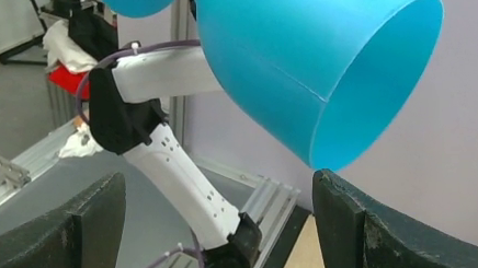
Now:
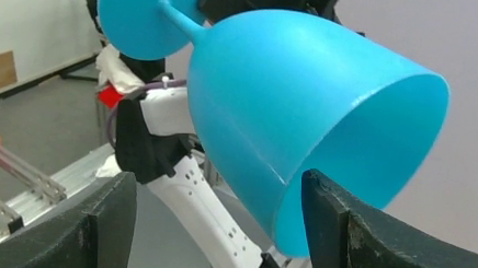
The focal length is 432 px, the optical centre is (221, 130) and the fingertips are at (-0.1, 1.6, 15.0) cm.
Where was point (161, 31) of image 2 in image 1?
out of view
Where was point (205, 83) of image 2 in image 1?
[222, 30]
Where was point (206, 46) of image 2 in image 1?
out of view
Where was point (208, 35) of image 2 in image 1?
out of view
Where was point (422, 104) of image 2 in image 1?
[423, 28]
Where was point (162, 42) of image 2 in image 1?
out of view
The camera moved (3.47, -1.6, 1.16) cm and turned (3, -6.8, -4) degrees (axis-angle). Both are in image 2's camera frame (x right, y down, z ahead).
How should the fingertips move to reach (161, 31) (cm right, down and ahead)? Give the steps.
In image 1: out of view, so can't triangulate
Depth ≈ 25.7 cm
Right of the camera = (x − centre x) × depth ÷ focal length = (161 − 221) × 25.7 ÷ 432 = -3.6 cm
Down from the camera = (y − centre y) × depth ÷ focal length = (31 − 130) × 25.7 ÷ 432 = -5.9 cm
Offset = (right, down, depth) − fingertips = (-3.6, -5.9, 25.7) − (-0.1, 1.6, 15.0) = (-3.5, -7.5, 10.7) cm
Between the fingers? no
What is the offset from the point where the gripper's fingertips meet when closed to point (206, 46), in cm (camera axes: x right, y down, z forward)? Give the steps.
In image 1: out of view, so can't triangulate
Depth ≈ 17.9 cm
Right of the camera = (x − centre x) × depth ÷ focal length = (206 − 221) × 17.9 ÷ 432 = -0.6 cm
Down from the camera = (y − centre y) × depth ÷ focal length = (46 − 130) × 17.9 ÷ 432 = -3.5 cm
Offset = (right, down, depth) − fingertips = (-0.6, -3.5, 17.9) − (-0.1, 1.6, 15.0) = (-0.5, -5.1, 2.9) cm
Between the fingers? no
